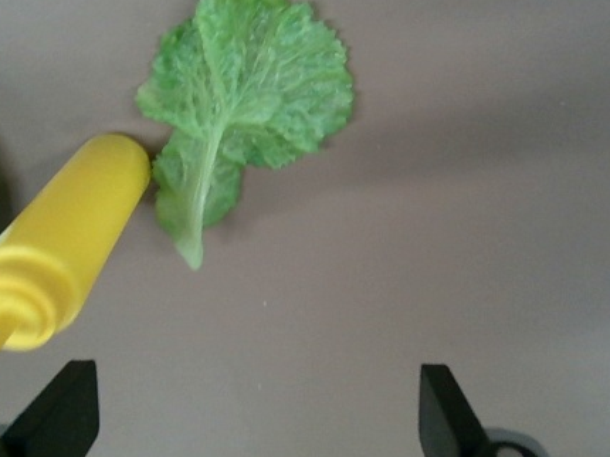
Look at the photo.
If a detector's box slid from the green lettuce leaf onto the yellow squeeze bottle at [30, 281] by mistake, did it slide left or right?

Left.

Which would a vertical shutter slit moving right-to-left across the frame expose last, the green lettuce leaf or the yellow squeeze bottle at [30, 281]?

The yellow squeeze bottle.

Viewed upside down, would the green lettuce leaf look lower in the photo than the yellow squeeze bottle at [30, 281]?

Yes.

